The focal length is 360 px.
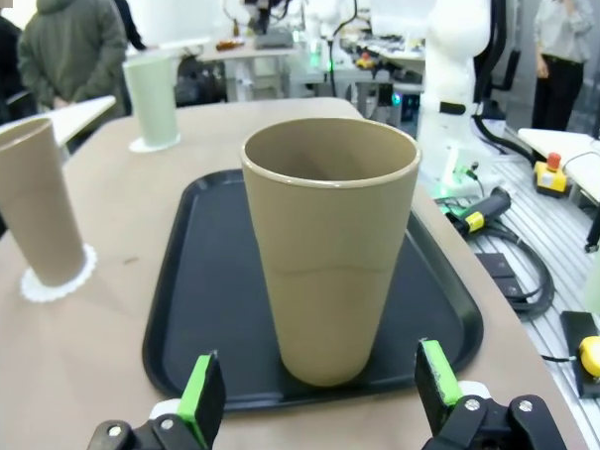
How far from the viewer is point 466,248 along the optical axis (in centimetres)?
34.8

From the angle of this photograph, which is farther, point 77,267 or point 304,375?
point 77,267

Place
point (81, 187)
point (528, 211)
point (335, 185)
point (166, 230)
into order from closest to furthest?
point (335, 185)
point (166, 230)
point (81, 187)
point (528, 211)

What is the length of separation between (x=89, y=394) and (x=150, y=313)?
0.084m

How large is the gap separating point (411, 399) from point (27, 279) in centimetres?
40.0

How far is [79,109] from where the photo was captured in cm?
98.7

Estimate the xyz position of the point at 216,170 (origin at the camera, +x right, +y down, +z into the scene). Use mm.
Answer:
(-122, -79, 514)

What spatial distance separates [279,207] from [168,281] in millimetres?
205

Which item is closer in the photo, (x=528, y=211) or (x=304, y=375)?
(x=304, y=375)

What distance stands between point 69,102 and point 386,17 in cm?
178.9

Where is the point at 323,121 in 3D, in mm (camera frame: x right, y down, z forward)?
(14, -59, 200)

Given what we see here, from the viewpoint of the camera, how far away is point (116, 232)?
39.0 centimetres

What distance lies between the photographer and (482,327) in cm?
24.7

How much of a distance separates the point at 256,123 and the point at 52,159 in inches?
18.39

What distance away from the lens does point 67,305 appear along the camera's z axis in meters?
0.291

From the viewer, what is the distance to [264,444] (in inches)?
7.65

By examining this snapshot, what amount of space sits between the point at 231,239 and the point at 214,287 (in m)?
0.071

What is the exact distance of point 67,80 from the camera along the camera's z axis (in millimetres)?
1161

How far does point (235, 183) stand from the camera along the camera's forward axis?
0.472m

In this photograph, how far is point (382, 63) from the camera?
196.2cm

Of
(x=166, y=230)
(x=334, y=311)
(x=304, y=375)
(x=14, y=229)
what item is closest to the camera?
(x=334, y=311)

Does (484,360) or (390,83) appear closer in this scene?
(484,360)

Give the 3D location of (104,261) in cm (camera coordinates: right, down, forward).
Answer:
(-20.9, 3.8, 34.6)
